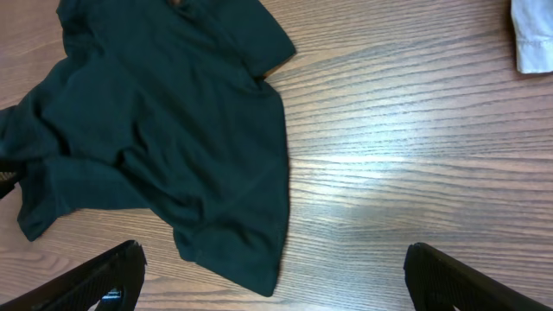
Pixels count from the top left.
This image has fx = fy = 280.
**How far is point (72, 23) from where the picture was taken (cm)?**
42.2 cm

**How far is point (538, 167) from where the picture was taken (cm)?**
24.5 cm

**How far is point (462, 42) from where the picture was taken (cm)?**
27.2 cm

**How far is point (187, 212) from where the picture was taken (cm)?**
34.6 cm

**How far is point (400, 15) from where the picture was taken (cm)?**
29.4 cm

**How far is point (105, 245) from where the picture was taken (cm)?**
42.1 cm

**Quick one: depth of point (551, 196) (cm)?**
24.1 cm

